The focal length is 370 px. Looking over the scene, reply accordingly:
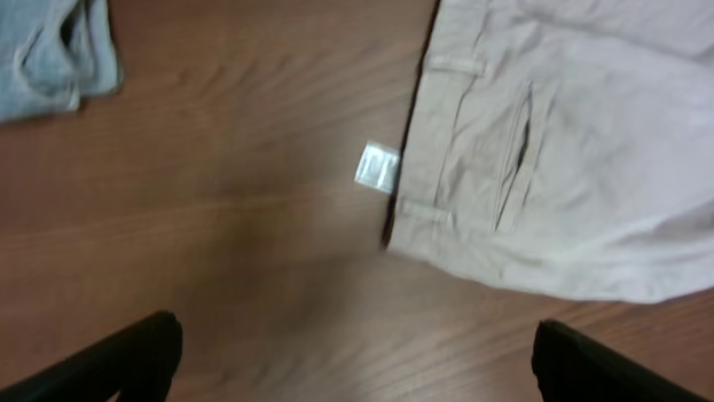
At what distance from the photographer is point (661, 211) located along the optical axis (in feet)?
1.203

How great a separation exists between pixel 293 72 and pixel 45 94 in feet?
0.643

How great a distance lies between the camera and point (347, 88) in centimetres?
34.9

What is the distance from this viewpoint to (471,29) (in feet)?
1.148

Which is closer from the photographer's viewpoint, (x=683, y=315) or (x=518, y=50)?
(x=518, y=50)

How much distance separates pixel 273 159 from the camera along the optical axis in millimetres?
347

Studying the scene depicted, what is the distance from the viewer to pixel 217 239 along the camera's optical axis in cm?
34.8

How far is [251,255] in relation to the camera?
1.152ft

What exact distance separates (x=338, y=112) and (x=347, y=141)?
0.028 metres

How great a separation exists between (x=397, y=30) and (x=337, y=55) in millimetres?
61

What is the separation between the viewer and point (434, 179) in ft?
1.166

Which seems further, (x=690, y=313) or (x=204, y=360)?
(x=690, y=313)

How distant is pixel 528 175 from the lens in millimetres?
343

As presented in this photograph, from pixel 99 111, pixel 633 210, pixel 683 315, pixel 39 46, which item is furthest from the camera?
pixel 683 315

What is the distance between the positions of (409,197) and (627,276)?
9.38 inches

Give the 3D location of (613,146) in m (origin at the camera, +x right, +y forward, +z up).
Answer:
(0.248, 0.355, 0.053)

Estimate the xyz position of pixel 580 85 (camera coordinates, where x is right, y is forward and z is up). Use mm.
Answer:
(218, 359, 113)

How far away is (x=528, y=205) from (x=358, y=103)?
185 mm

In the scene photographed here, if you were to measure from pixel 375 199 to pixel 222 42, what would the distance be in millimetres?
201

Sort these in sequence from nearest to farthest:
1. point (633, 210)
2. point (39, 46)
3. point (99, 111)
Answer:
point (39, 46) → point (99, 111) → point (633, 210)

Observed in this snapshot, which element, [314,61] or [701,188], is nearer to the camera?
[314,61]

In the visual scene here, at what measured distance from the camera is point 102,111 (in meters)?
0.335

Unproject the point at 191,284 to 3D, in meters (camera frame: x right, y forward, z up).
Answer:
(-0.155, 0.349, -0.078)
